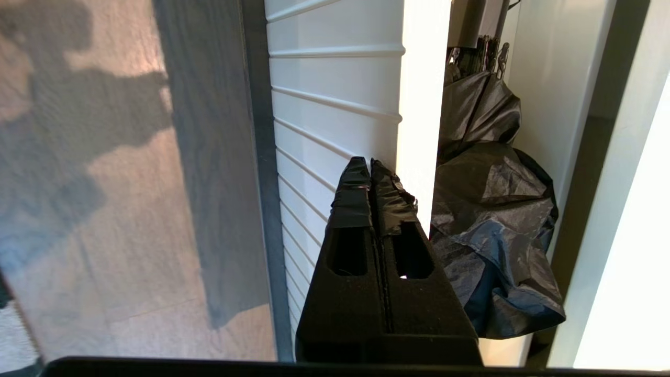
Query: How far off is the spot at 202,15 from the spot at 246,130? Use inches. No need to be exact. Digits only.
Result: 6
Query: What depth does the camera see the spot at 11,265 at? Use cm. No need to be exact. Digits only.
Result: 42
